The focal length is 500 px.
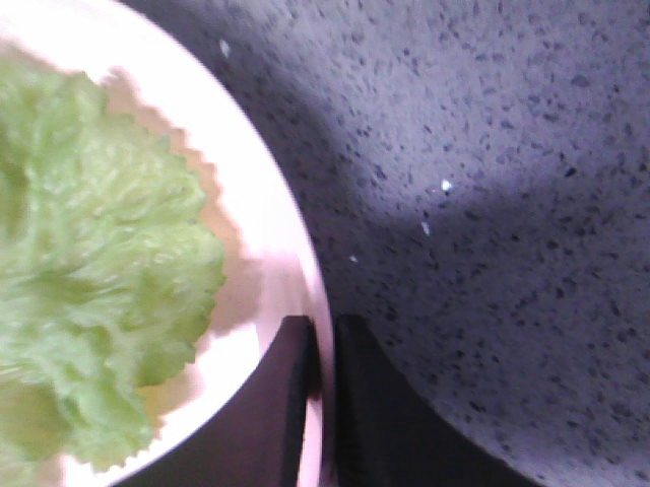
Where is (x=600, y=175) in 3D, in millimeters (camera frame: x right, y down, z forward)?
(66, -13, 122)

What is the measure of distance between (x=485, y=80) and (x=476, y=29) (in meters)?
0.013

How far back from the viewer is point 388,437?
7.0 cm

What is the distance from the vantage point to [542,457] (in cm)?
12.8

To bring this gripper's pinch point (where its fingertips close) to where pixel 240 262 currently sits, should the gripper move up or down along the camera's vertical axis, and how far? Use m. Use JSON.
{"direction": "up", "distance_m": 0.021}

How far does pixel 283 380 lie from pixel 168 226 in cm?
6.5

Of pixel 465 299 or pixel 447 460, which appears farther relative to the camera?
pixel 465 299

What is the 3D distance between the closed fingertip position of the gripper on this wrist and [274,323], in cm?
1.9

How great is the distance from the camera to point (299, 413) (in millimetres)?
77

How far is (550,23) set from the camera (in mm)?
123

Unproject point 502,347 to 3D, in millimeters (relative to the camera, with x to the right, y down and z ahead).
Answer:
(45, 30, 129)

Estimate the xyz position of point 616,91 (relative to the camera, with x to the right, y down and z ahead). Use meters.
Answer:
(0.069, -0.032, 0.120)

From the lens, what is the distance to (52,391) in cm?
13.5

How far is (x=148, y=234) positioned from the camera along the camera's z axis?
134mm

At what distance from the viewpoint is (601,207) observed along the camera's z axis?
0.400 feet

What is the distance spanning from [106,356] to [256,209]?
0.177ft

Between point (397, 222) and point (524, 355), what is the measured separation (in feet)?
0.151

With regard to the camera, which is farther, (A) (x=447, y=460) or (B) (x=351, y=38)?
(B) (x=351, y=38)

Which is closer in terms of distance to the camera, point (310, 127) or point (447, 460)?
point (447, 460)

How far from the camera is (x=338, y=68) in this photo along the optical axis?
134 mm

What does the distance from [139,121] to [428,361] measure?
10.1 cm

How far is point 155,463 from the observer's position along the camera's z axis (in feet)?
0.202

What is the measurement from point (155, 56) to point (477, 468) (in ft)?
0.385

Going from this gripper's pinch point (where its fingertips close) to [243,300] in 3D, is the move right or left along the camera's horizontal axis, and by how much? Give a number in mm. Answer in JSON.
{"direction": "left", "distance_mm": 22}

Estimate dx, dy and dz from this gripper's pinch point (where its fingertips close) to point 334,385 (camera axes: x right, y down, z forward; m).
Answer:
(0.002, 0.002, -0.018)
